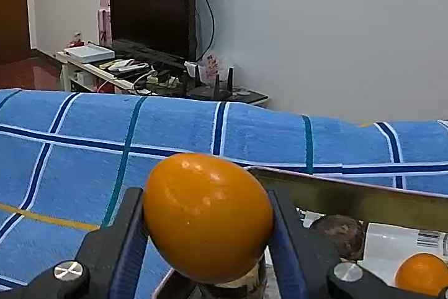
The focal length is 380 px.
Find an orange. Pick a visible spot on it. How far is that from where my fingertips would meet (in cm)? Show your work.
Where the fingertips would meet: at (207, 205), depth ≈ 12.9 cm
Orange: at (208, 214), depth ≈ 9.7 cm
Forward = object depth - fingertip depth = 9.7 - 12.9 = -3.2 cm
Right of the fingertips ≈ 0.0 cm
Down from the fingertips ≈ -0.6 cm
Total distance = √(forward² + right² + down²) = √((-3.2)² + 0.0² + (-0.6)²) = 3.3 cm
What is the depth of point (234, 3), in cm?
169.4
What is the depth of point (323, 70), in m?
1.410
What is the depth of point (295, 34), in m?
1.482
